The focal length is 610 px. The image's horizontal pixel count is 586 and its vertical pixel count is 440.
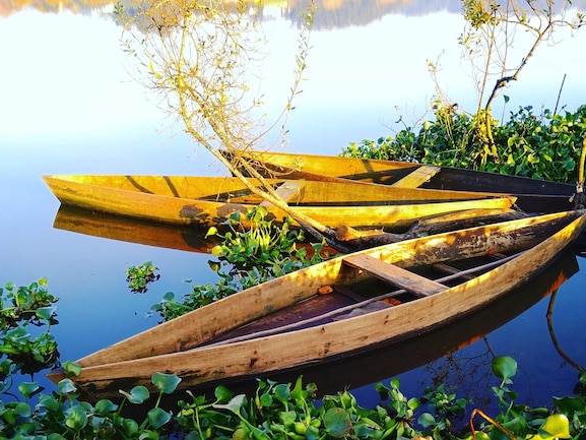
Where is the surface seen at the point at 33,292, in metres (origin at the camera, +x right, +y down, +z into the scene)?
(-1.76, 0.49, 4.13)

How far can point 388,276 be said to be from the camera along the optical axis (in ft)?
12.0

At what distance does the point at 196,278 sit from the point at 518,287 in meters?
2.35

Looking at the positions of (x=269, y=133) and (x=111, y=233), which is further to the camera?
(x=269, y=133)

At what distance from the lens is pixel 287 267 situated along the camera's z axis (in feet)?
13.5

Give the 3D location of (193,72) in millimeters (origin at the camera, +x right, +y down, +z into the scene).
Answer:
(-633, -937, 3866)

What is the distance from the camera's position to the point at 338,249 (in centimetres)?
461

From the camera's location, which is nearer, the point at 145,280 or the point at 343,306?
the point at 343,306

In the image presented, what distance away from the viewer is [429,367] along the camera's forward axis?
11.4ft

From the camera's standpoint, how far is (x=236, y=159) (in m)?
4.27

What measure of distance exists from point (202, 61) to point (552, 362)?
112 inches

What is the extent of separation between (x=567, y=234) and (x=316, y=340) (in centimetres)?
231

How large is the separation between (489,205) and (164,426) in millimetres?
3175

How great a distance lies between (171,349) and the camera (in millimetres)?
3063

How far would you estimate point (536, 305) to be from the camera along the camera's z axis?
4.16 m

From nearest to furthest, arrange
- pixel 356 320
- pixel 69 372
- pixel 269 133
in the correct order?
pixel 69 372 → pixel 356 320 → pixel 269 133

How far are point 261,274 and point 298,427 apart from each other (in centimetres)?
212

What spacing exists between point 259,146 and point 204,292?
2.33 meters

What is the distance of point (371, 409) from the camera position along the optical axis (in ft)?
10.2

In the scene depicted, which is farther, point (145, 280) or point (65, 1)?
point (65, 1)

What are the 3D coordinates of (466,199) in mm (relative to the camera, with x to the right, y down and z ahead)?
(1459, -171, 5096)

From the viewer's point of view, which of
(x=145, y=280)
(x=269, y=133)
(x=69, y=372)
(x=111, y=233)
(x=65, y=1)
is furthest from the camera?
(x=65, y=1)

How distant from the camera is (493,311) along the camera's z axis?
3.98 meters
